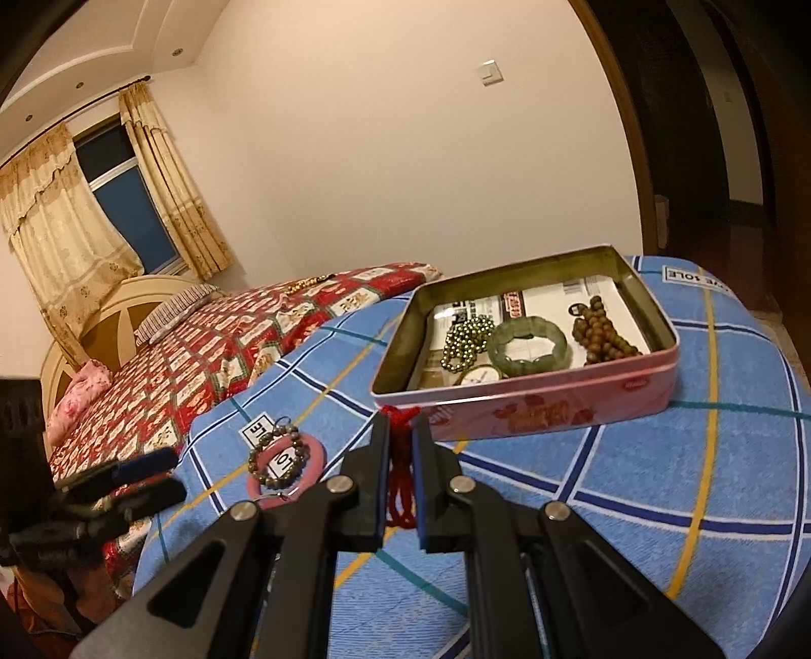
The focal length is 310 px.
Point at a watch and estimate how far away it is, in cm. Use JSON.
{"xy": [491, 371], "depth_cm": 21.8}
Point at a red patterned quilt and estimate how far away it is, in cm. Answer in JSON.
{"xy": [156, 422], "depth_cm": 41.7}
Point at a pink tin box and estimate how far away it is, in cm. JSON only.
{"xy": [629, 388], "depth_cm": 13.2}
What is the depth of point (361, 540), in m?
0.065
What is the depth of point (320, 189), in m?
1.625
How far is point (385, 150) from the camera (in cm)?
126.0
